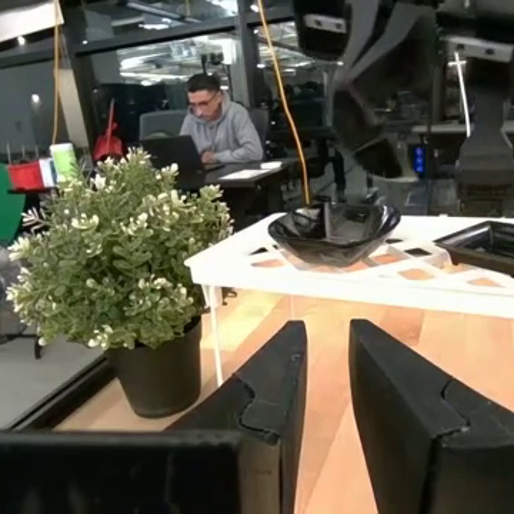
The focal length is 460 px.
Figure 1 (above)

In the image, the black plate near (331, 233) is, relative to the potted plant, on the right.
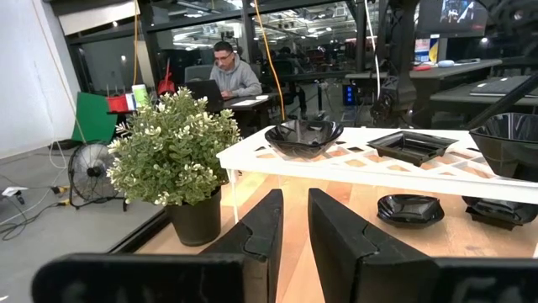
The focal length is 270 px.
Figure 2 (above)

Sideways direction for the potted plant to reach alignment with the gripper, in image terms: right.
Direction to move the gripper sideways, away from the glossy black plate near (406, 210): left.
